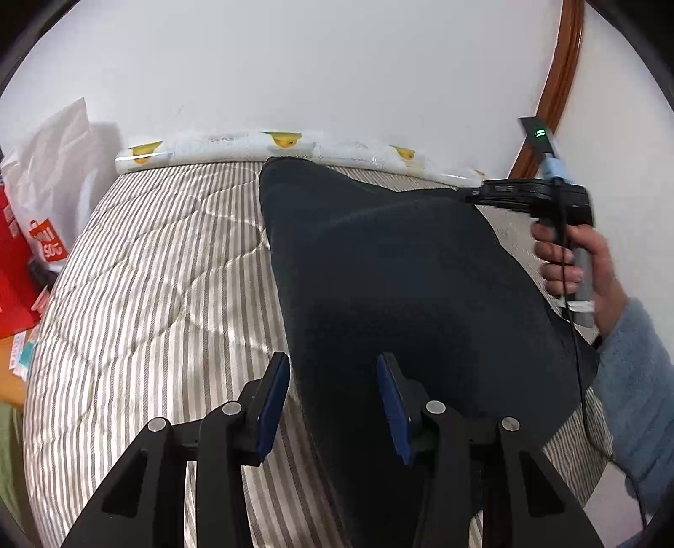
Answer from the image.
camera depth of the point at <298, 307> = 150 millimetres
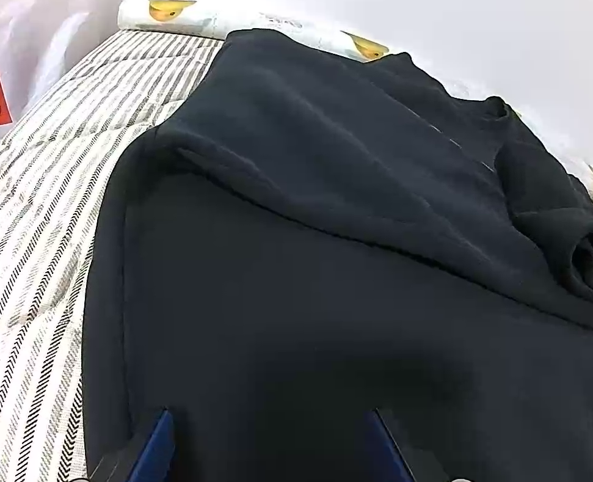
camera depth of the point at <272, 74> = 262 millimetres
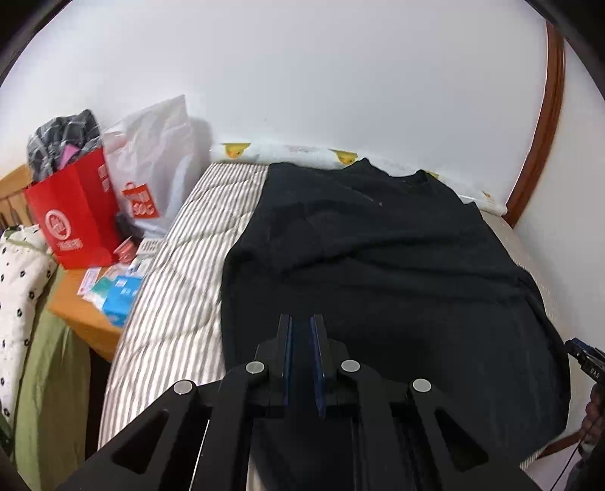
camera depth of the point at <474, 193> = 518 millimetres
